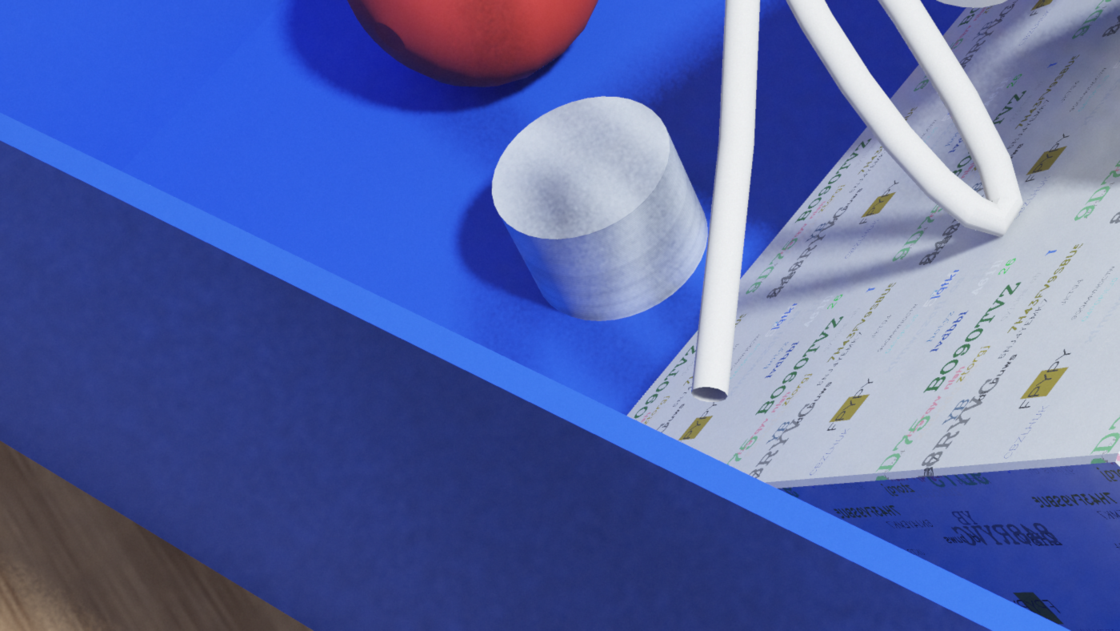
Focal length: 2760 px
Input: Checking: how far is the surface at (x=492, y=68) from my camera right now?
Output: 25.7 in.
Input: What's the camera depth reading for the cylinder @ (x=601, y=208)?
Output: 23.7 in.
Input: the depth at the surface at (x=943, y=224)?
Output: 19.1 in.
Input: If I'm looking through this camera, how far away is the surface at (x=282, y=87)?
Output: 27.9 in.
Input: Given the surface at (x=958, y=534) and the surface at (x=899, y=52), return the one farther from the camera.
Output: The surface at (x=899, y=52).
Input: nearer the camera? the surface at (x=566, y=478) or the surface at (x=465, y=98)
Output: The surface at (x=566, y=478).
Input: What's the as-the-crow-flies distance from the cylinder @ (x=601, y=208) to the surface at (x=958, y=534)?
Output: 7.9 in.
